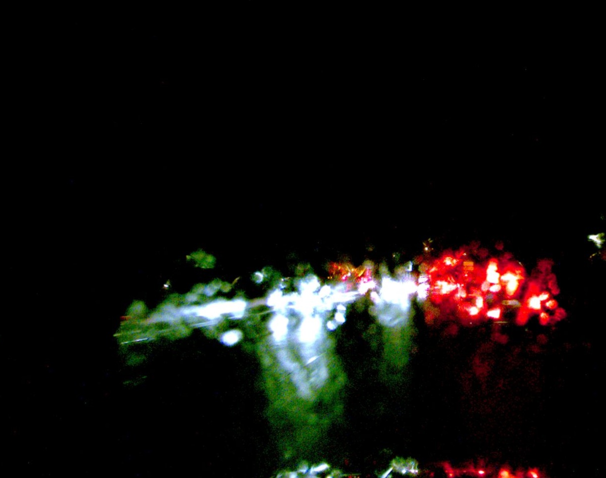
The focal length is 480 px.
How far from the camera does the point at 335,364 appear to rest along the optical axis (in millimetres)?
9010

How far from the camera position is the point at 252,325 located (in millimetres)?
18175

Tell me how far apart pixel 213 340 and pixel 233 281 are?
203ft

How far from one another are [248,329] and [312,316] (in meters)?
8.20

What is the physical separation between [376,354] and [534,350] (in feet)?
11.5

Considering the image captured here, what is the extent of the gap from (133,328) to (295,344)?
388 cm

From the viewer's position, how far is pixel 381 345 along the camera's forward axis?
11646mm

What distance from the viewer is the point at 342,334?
46.3ft

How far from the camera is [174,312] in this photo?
17534mm

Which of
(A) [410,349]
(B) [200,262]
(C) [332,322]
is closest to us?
(A) [410,349]

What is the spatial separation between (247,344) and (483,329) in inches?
238

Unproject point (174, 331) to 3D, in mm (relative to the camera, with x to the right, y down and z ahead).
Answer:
(-4010, 3006, 17093)

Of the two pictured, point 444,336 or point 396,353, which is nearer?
point 396,353

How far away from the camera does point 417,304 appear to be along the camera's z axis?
45792mm

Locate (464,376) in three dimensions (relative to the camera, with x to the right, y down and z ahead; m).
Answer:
(2.60, 2.20, 7.40)

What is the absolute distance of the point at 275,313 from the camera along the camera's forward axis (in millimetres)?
24359

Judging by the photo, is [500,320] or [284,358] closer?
[284,358]

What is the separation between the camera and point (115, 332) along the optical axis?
9.53m

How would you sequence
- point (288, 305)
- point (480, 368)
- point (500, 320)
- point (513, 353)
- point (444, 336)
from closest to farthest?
point (480, 368)
point (513, 353)
point (500, 320)
point (444, 336)
point (288, 305)

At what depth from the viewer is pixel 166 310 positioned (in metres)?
17.0

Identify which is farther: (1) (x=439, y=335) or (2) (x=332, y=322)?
(2) (x=332, y=322)

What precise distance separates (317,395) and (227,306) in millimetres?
14967

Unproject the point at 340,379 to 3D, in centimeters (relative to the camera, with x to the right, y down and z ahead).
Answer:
(59, 220, 765)
